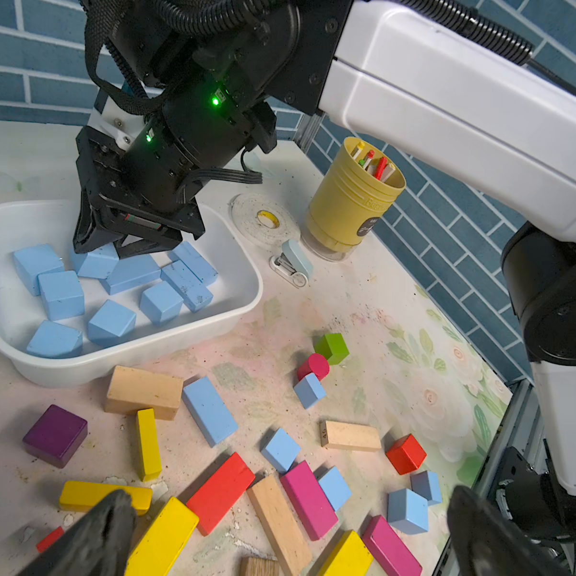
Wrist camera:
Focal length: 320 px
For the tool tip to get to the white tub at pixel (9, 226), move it 247mm left, 20mm up and 223mm forward.
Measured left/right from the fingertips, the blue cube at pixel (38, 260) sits 232mm left.
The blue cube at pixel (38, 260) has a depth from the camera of 299mm.
